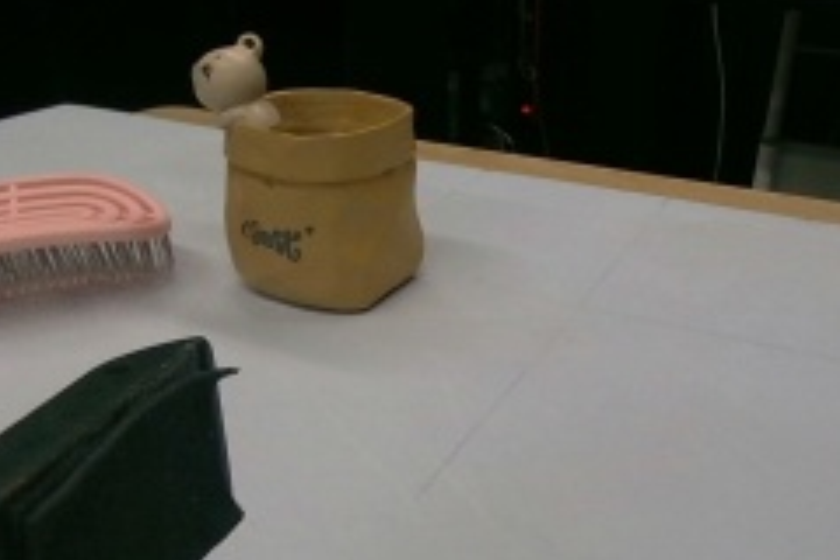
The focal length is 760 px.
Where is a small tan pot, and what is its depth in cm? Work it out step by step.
Position in the image: (320, 173)
Edges: (229, 199), (414, 199)
Size in the image = 414 - 229 = 185 px
Real size ≈ 7.5 cm
Depth = focal length × real size / size in the image = 760 × 7.5 / 185 = 30.8 cm
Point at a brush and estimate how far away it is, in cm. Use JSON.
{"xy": [22, 236], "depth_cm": 30.5}
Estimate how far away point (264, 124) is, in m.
0.30
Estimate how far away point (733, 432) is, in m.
0.26
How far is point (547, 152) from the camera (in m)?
2.12
